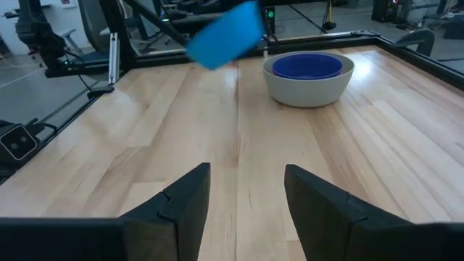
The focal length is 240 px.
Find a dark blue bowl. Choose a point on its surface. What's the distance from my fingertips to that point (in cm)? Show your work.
Where the fingertips would meet: at (253, 171), depth ≈ 10.9 cm
Dark blue bowl: at (307, 66), depth ≈ 48.0 cm
Forward = object depth − fingertip depth = 48.0 − 10.9 = 37.1 cm
Right of the fingertips ≈ 14.6 cm
Down from the fingertips ≈ -15.2 cm
Distance = √(forward² + right² + down²) = √(37.1² + 14.6² + (-15.2)²) = 42.7 cm
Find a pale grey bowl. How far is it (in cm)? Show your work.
Location: (305, 93)
Edges: (264, 79), (349, 79)
Apparent size = 349 − 264 = 85 px
Real size ≈ 14.3 cm
Depth = focal length × real size / apparent size = 240 × 14.3 / 85 = 40.4 cm
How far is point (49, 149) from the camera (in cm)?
40.1
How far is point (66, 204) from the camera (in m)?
0.297
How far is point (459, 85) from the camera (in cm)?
43.0
